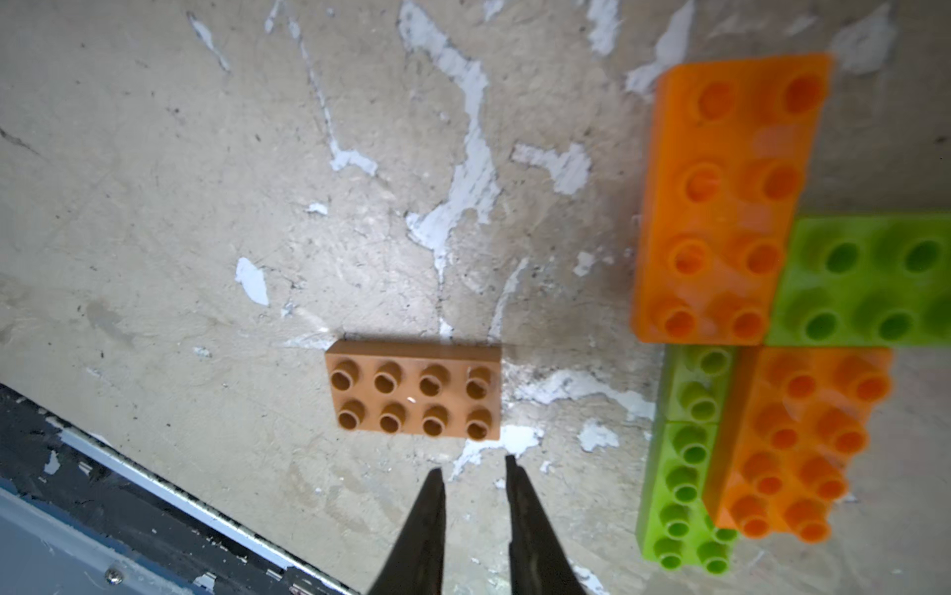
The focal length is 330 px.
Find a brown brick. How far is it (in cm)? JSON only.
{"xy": [414, 393], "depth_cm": 12.1}
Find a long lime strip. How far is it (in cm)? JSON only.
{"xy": [684, 464], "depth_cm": 11.2}
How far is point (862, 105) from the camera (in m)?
0.087
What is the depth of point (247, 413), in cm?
14.8
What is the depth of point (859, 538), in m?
0.130
